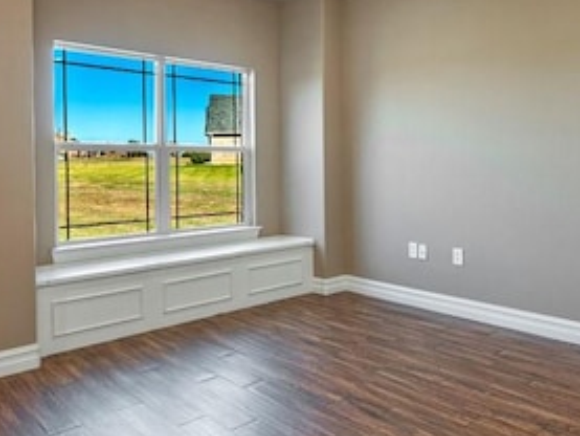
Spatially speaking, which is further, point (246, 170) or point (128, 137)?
point (246, 170)

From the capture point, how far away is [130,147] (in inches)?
167

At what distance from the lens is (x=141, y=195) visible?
442 cm

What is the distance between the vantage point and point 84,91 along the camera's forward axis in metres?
4.01

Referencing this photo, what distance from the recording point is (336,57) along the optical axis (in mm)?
4768

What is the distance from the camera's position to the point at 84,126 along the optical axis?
13.2 ft

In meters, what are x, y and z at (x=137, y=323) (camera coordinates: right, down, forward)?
(-1.06, 0.72, 3.85)

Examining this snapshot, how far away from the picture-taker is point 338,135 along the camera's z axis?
4.86 metres

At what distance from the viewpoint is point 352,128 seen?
479 centimetres

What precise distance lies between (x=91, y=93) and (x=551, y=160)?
336cm

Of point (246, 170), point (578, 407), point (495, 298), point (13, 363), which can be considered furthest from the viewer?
point (246, 170)

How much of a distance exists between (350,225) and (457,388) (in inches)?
88.2

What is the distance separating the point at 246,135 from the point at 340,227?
1238 mm

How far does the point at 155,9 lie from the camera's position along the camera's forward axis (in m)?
4.21

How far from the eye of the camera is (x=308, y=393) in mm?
2882

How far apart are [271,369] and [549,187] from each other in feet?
7.11

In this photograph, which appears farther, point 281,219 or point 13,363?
point 281,219

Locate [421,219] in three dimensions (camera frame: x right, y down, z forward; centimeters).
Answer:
(108, -1, 433)

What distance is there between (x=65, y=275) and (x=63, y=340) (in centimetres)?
41

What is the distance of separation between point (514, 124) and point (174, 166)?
2711 mm

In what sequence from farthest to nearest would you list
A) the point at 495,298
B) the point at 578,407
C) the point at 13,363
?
the point at 495,298 → the point at 13,363 → the point at 578,407

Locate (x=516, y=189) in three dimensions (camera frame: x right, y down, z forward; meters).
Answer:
(1.59, -0.22, 3.71)

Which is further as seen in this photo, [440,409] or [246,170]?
[246,170]
